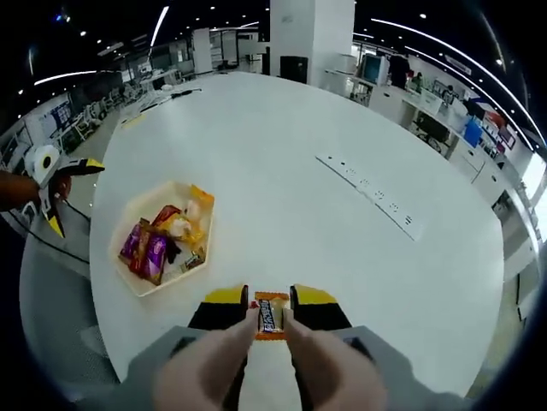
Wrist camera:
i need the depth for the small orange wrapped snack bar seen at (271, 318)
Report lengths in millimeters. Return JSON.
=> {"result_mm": 106}
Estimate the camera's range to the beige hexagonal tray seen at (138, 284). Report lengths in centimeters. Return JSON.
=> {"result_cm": 19.2}
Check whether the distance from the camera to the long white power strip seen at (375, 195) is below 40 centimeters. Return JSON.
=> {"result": true}
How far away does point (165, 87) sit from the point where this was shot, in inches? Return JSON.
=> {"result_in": 41.4}
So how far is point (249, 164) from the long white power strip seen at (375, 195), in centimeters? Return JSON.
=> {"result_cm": 28.0}
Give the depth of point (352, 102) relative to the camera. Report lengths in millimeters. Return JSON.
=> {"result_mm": 765}
